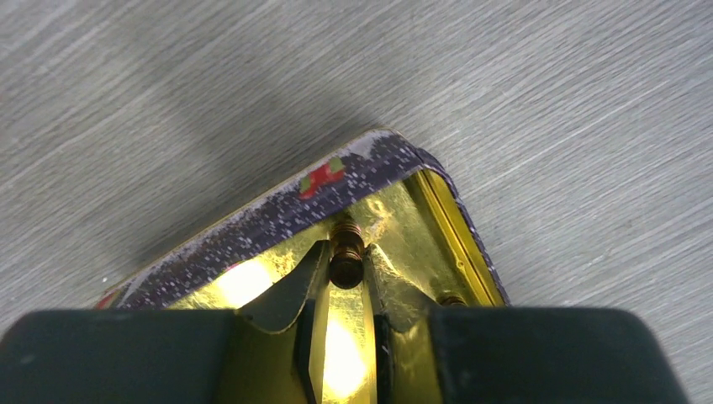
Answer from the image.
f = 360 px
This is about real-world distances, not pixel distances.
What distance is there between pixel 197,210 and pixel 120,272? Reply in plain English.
About 57 millimeters apart.
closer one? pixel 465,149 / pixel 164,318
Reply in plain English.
It looks like pixel 164,318 is nearer.
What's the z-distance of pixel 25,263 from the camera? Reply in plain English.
I'd say 194 millimeters.
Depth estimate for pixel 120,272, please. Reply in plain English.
About 196 millimeters.
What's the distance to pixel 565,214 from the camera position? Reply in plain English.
192 millimeters.
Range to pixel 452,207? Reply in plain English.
The depth is 185 millimeters.
